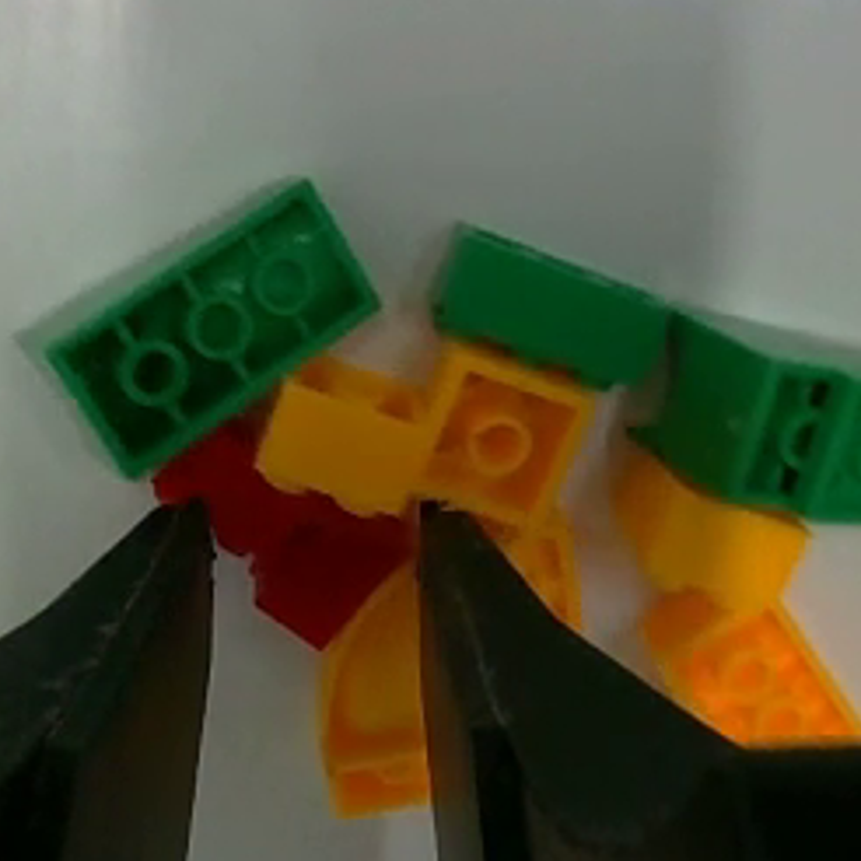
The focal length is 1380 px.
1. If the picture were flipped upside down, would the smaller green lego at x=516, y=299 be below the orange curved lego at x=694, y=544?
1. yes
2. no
1. yes
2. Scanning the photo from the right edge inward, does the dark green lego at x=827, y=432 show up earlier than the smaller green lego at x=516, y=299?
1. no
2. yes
2. yes
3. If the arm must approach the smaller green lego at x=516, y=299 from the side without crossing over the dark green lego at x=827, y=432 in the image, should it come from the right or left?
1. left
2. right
1. left
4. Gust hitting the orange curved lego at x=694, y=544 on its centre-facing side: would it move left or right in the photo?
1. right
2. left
1. right
